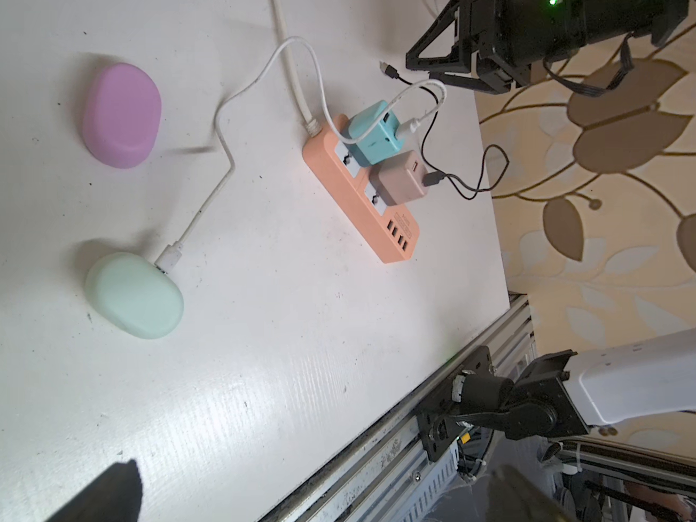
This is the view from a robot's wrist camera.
**Project the fingertip-to-orange power strip seen at x=387, y=225 vector onto the approach axis: how long is it? Roughly is fine.**
30 centimetres

**Tell me the sideways offset of the orange power strip seen at x=387, y=225 relative to the end effector. Roughly is fine.**
Right by 8 centimetres

